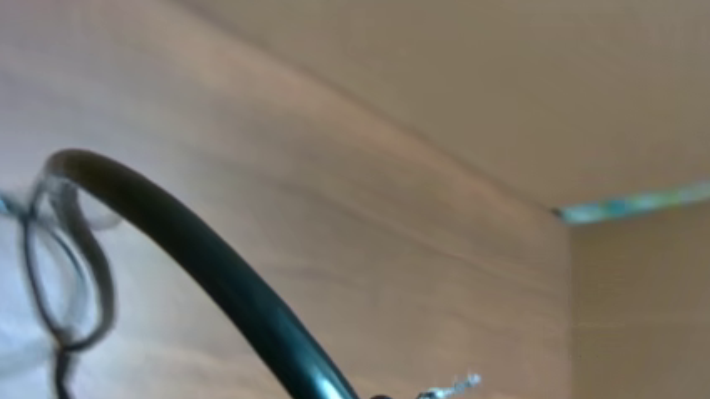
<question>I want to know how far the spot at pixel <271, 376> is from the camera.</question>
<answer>0.604 meters</answer>
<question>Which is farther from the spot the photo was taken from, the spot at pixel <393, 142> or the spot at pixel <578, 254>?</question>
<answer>the spot at pixel <578, 254></answer>
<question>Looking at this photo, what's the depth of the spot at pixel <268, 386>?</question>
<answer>0.600 meters</answer>
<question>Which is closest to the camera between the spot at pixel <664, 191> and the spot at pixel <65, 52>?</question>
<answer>the spot at pixel <65, 52></answer>
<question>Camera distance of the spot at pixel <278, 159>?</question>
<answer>0.678 meters</answer>
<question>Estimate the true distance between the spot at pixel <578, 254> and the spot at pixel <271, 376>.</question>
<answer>0.726 meters</answer>
